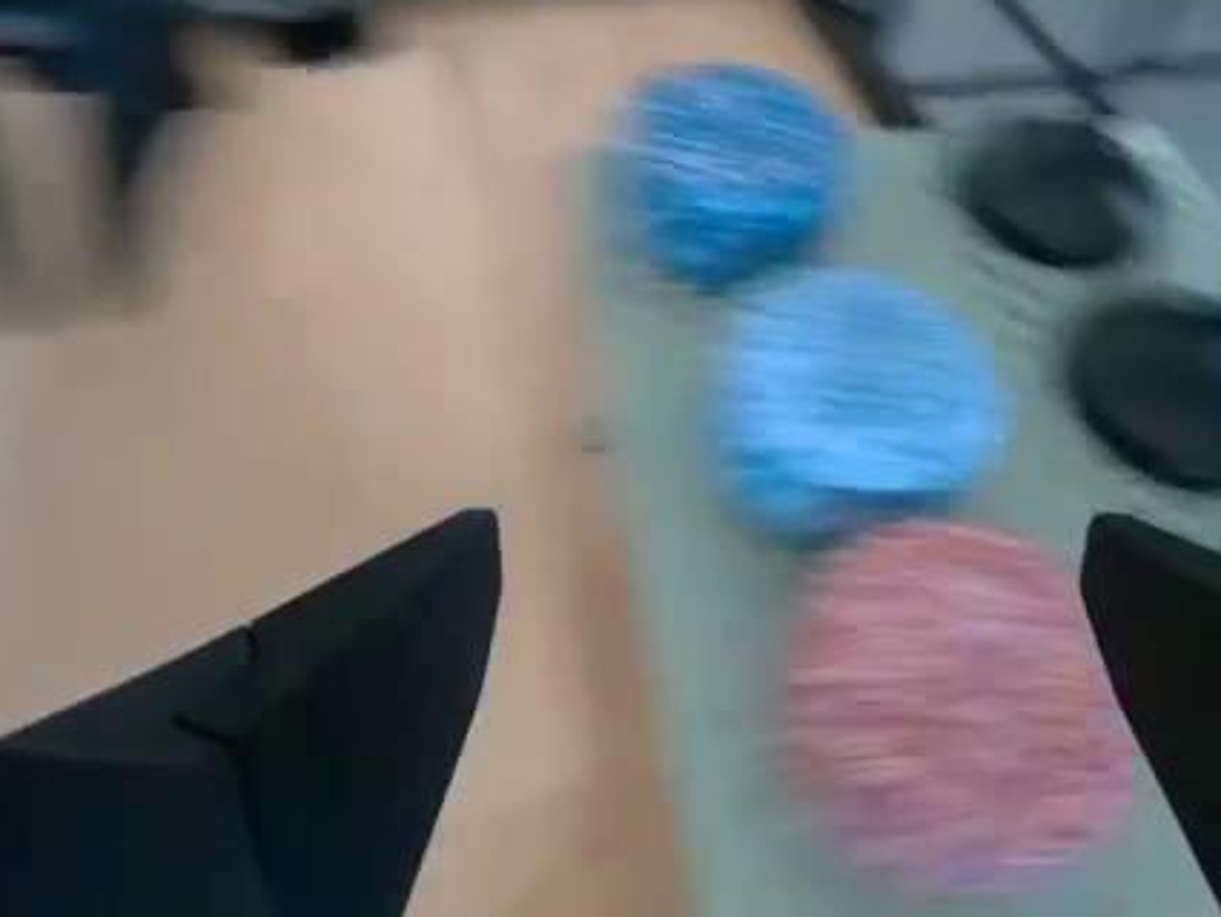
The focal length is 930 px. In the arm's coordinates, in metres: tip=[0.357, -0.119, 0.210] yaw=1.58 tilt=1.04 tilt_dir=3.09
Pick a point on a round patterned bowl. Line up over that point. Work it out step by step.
Round patterned bowl: pixel (864, 411)
Where the gripper would land: (720, 783)
Offset right in the image ≈ 0.026 m
Offset up in the image ≈ 0.064 m
Image right, in the arm's axes = (cos(yaw), sin(yaw)) = (cos(1.58), sin(1.58)) = (-0.009, 1.000)
Image up, in the arm's axes = (-sin(yaw), cos(yaw)) = (-1.000, -0.009)
Move = offset right × image right + offset up × image up = 0.026 × (-0.009, 1.000) + 0.064 × (-1.000, -0.009) = (-0.064, 0.025) m
Target = tip + move = (0.357, -0.119) + (-0.064, 0.025) = (0.293, -0.094) m
Length of the move = √((-0.064)² + 0.025²) = 0.069 m
Lined up already (within 0.02 m)? 0.069 ≥ 0.02, so no
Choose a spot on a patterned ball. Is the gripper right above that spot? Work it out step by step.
Patterned ball: pixel (740, 161)
Where the gripper would land: (720, 783)
Offset right in the image ≈ 0.000 m
Offset up in the image ≈ 0.136 m
Image right, in the arm's axes = (cos(yaw), sin(yaw)) = (cos(1.58), sin(1.58)) = (-0.009, 1.000)
Image up, in the arm's axes = (-sin(yaw), cos(yaw)) = (-1.000, -0.009)
Move = offset right × image right + offset up × image up = 0.000 × (-0.009, 1.000) + 0.136 × (-1.000, -0.009) = (-0.136, -0.001) m
Target = tip + move = (0.357, -0.119) + (-0.136, -0.001) = (0.221, -0.120) m
Length of the move = √((-0.136)² + (-0.001)²) = 0.136 m
Lined up (within 0.02 m)? 0.136 ≥ 0.02, so no
